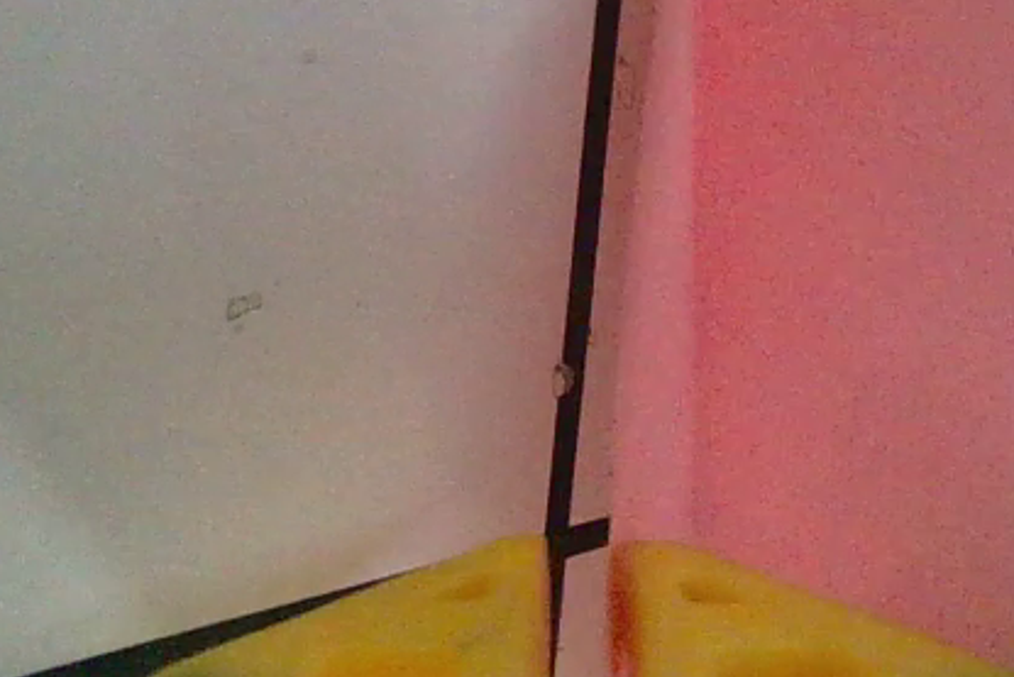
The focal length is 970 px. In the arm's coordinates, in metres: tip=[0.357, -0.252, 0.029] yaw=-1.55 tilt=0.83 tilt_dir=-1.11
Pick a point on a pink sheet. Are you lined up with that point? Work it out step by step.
Pink sheet: at (897, 362)
Where the gripper would land if it went straight down: (466, 525)
Gap right in the picture ≈ 0.055 m
Gap up in the picture ≈ 0.012 m
Picture right, in the arm's axes = (cos(yaw), sin(yaw)) = (cos(-1.55), sin(-1.55)) = (0.021, -1.000)
Picture up, in the arm's axes = (-sin(yaw), cos(yaw)) = (1.000, 0.021)
Move = gap right * picture right + gap up * picture up = 0.055 * (0.021, -1.000) + 0.012 * (1.000, 0.021) = (0.013, -0.055) m
New position = tip + move = (0.357, -0.252) + (0.013, -0.055) = (0.370, -0.307) m
Distance to move = sqrt(0.013^2 + (-0.055)^2) = 0.057 m
Lined up (within 0.02 m)? 0.057 >= 0.02, so no
